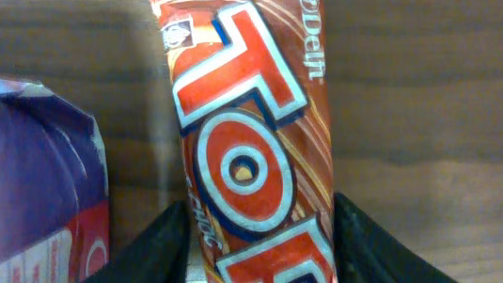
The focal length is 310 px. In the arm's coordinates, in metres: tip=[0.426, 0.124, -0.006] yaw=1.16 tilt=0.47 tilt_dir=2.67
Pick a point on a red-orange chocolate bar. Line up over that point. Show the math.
Red-orange chocolate bar: pixel (243, 25)
Where the gripper would land: (249, 224)
Error right in the picture ≈ -0.003 m
Error up in the picture ≈ 0.054 m
Picture right, in the arm's axes = (cos(yaw), sin(yaw)) = (cos(1.16), sin(1.16)) = (0.399, 0.917)
Picture up, in the arm's axes = (-sin(yaw), cos(yaw)) = (-0.917, 0.399)
Move = error right × picture right + error up × picture up = -0.003 × (0.399, 0.917) + 0.054 × (-0.917, 0.399) = (-0.051, 0.019) m
Target = tip + move = (0.426, 0.124) + (-0.051, 0.019) = (0.375, 0.143) m
Length of the move = √((-0.051)² + 0.019²) = 0.054 m
Lined up before moving (within 0.02 m)? 0.054 ≥ 0.02, so no
